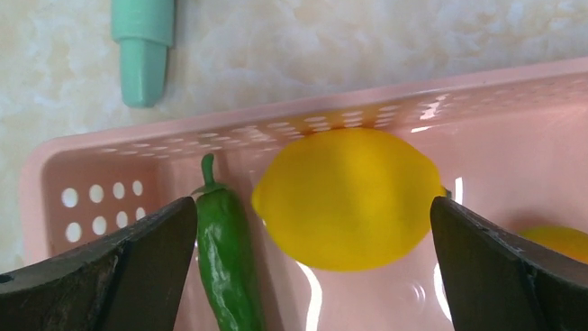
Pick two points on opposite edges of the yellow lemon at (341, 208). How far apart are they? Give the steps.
Real size ≈ 7.3 cm
Edges: (305, 264), (391, 134)
Apparent size = √((391 − 305)² + (264 − 134)²) = 156 px
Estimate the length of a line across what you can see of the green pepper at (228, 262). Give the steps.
Real size ≈ 2.8 cm
Edges: (200, 269), (253, 257)
Apparent size = √((253 − 200)² + (269 − 257)²) = 54 px
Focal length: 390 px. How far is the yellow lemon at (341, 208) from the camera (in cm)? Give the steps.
Depth = focal length × real size ÷ apparent size = 390 × 7.3 ÷ 156 = 18.2 cm
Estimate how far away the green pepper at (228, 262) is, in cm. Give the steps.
Depth = focal length × real size ÷ apparent size = 390 × 2.8 ÷ 54 = 20.2 cm
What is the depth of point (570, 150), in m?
0.212
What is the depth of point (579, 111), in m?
0.212
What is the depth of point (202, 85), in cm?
23.1
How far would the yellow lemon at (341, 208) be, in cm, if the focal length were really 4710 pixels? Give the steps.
Depth = focal length × real size ÷ apparent size = 4710 × 7.3 ÷ 156 = 220.4 cm
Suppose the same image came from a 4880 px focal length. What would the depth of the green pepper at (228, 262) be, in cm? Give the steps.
Depth = focal length × real size ÷ apparent size = 4880 × 2.8 ÷ 54 = 253.0 cm
